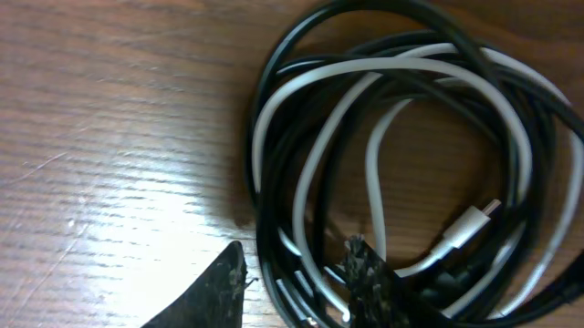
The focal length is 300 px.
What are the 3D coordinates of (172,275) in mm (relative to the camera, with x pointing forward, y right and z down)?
(113, -45, 44)

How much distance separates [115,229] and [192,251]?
0.03 meters

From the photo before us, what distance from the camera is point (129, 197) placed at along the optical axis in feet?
0.34

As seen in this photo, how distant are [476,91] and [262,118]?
0.08 m

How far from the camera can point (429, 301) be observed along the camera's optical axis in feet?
0.40

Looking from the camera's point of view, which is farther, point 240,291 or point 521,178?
point 521,178

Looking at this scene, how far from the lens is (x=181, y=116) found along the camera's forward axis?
3.98 inches

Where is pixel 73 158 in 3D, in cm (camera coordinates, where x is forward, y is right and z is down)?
(10.0, -7.3, -0.2)

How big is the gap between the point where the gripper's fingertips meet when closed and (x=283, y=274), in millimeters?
17

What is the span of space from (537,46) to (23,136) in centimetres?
18.5

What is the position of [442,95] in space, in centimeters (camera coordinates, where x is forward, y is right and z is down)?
(10.2, 5.3, -2.3)

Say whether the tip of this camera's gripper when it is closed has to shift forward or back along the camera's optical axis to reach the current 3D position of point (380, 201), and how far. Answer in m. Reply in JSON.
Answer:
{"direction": "forward", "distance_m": 0.021}

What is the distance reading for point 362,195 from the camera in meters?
0.12

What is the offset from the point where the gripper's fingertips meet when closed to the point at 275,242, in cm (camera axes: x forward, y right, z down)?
(1.4, -0.5, -0.5)

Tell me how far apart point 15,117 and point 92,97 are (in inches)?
0.98

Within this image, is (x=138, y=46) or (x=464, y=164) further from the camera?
(x=464, y=164)

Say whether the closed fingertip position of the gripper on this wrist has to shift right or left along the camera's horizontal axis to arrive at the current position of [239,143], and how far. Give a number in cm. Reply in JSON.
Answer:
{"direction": "left", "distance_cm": 1.7}

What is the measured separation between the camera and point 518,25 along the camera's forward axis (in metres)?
0.11

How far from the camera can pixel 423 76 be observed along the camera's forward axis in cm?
10.0

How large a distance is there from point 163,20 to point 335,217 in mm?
91

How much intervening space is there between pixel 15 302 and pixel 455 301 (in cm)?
16.9

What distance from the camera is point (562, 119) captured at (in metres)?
0.11

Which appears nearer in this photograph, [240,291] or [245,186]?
[240,291]

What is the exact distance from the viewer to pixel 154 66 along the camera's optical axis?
9.7 centimetres

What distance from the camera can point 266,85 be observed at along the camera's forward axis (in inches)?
3.93
